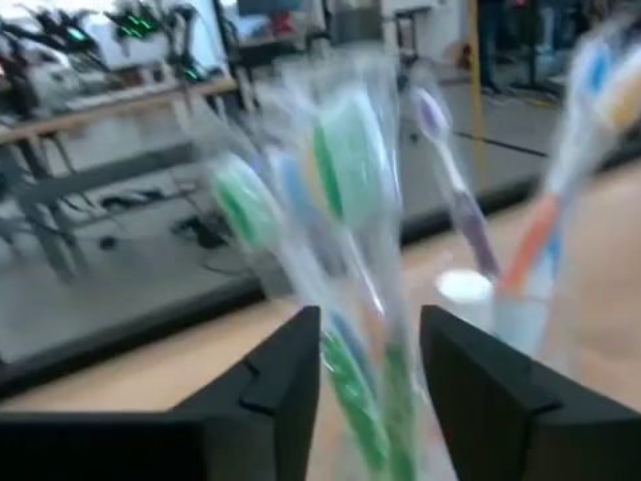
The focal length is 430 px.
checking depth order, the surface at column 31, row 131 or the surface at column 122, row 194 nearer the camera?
The surface at column 31, row 131.
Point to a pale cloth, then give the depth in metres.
I can't spot any pale cloth.
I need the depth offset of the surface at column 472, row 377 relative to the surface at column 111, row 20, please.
About -2.33 meters.
